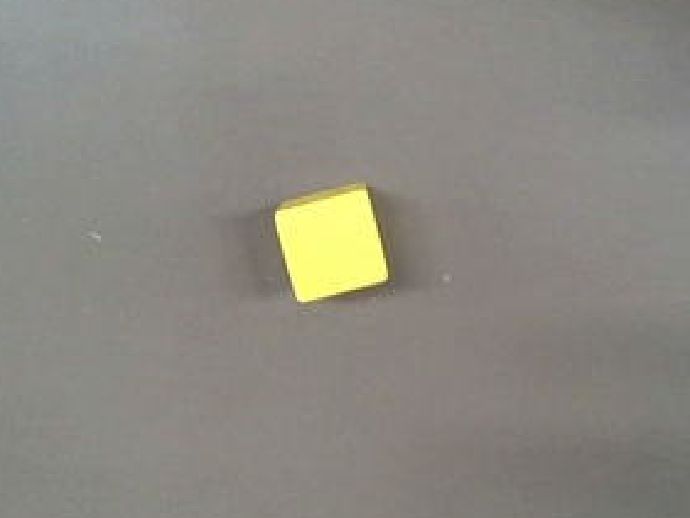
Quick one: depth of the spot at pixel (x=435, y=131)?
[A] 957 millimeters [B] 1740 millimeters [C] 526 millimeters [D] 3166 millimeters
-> [C] 526 millimeters
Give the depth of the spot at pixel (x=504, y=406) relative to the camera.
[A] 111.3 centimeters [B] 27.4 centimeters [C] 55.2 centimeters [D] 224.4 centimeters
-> [C] 55.2 centimeters
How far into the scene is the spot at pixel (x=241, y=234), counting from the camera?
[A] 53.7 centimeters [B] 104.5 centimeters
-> [A] 53.7 centimeters
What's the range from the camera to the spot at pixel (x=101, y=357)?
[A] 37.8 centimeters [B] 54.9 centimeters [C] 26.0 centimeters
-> [B] 54.9 centimeters
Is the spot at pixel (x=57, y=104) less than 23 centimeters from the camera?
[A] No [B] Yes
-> [A] No
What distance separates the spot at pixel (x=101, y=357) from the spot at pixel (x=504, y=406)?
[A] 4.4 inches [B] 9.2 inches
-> [B] 9.2 inches
